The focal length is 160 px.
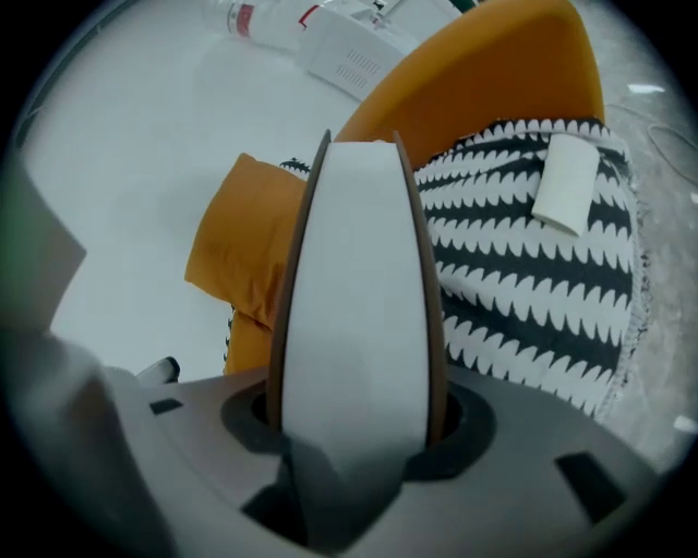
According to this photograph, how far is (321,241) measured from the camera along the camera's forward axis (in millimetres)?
75

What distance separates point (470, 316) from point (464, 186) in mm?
183

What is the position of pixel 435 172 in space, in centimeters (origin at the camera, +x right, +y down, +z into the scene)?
(15.0, -18.7, 24.8)

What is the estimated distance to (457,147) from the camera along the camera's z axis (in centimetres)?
19.9

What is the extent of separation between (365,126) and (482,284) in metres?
0.329

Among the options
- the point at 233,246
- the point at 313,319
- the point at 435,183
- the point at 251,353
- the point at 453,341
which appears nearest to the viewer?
the point at 313,319

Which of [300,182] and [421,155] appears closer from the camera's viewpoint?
[421,155]

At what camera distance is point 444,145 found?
21.3 cm

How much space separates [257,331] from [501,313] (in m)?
0.471

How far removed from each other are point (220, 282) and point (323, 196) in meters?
0.380

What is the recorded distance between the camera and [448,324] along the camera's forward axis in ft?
0.569

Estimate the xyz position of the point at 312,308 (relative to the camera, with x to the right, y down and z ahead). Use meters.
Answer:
(-0.016, 0.013, 0.064)

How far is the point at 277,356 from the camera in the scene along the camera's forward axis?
0.058 metres

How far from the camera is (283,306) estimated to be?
0.064 meters

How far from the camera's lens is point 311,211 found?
0.080 meters

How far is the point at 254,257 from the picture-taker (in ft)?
0.992

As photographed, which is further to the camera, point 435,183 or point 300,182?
point 300,182

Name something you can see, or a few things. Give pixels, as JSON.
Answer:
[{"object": "seat", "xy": [524, 262]}]
